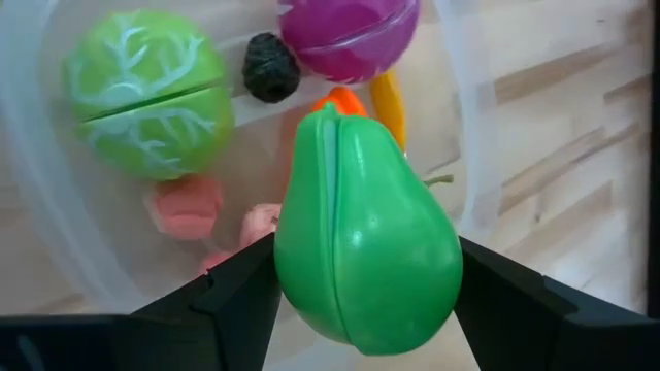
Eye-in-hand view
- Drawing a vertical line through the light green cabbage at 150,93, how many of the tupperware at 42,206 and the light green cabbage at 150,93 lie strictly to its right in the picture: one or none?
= none
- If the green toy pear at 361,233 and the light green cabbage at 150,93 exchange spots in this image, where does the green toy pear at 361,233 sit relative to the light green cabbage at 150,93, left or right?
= left
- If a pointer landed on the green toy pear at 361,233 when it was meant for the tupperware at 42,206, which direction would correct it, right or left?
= left
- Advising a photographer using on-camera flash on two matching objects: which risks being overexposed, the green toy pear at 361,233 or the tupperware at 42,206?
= the green toy pear
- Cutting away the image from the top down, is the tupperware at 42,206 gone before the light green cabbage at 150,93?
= no
